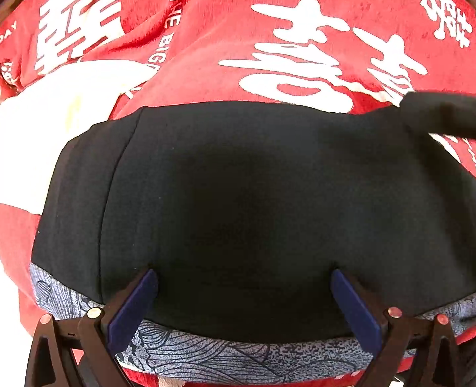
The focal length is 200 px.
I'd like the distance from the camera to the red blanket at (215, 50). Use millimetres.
265 millimetres
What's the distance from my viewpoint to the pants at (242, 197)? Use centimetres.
11.1 centimetres
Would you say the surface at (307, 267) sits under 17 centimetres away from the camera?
yes
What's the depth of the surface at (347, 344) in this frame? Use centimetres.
8.1 centimetres
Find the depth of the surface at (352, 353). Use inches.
3.1 inches
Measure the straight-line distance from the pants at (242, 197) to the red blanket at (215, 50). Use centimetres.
27.7 centimetres
